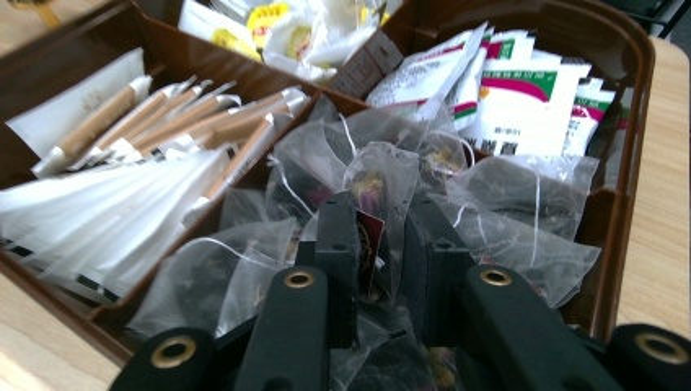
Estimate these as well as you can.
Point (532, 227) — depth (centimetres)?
The z-distance from the camera to point (532, 227) is 12.6 centimetres.

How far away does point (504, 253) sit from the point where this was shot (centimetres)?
The camera is separated from point (504, 253) by 11.9 centimetres.

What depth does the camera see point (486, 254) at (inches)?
In camera coordinates, point (486, 254) has a depth of 4.5 inches.

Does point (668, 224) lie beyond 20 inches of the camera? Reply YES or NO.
NO

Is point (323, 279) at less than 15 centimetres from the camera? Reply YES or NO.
YES

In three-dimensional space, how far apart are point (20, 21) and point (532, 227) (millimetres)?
Measured in 3D, the distance from point (20, 21) to point (532, 227) is 389 millimetres.

